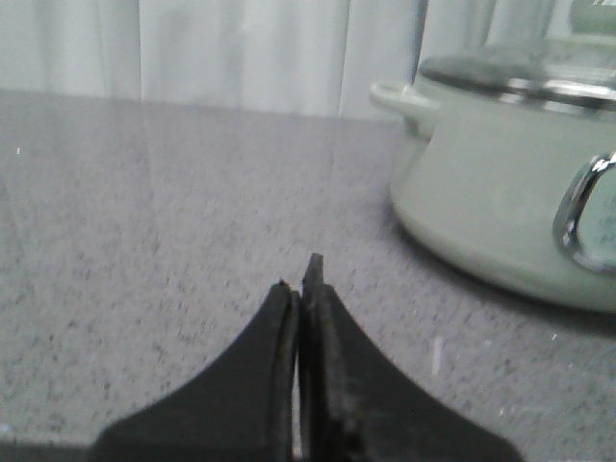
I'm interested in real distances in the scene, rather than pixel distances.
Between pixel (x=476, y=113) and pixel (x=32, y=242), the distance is 31.2 cm.
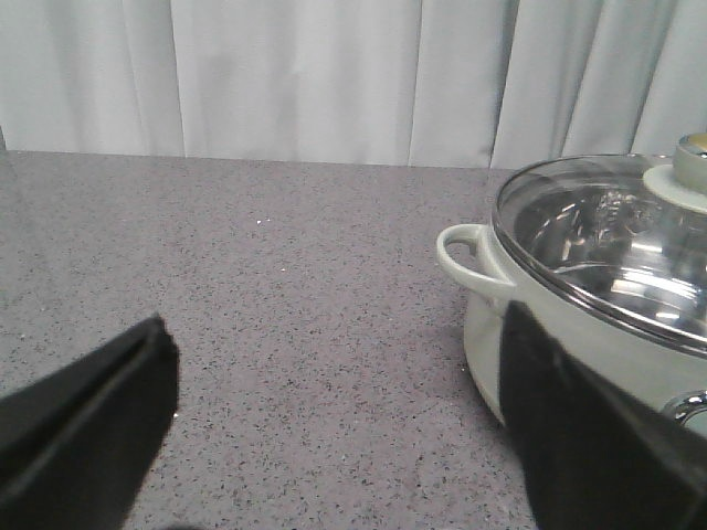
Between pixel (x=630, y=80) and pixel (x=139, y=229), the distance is 64.1 cm.
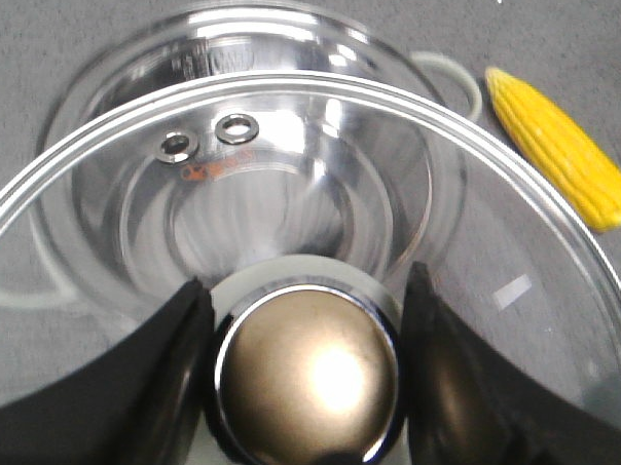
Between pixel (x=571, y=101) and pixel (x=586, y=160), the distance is 12.3 cm.
